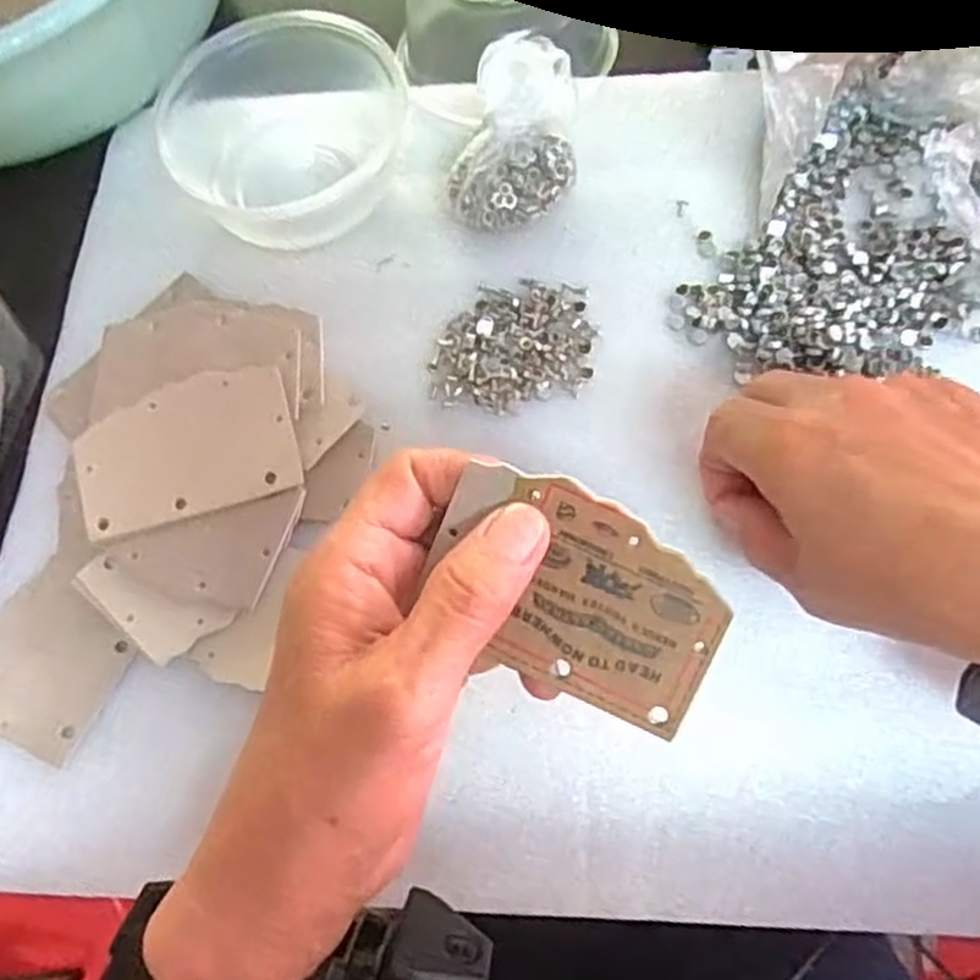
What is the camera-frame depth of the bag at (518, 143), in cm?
36.9
